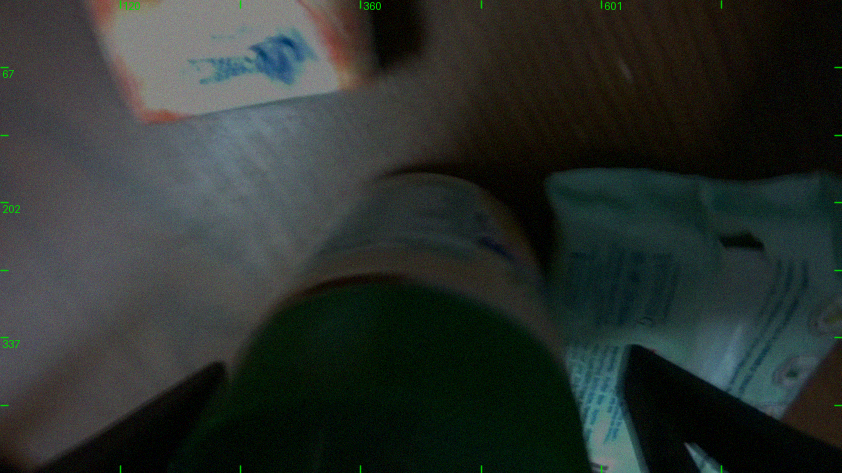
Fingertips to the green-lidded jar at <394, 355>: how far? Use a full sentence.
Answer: The green-lidded jar at <394, 355> sits 0.039 m from the gripper's fingertips.
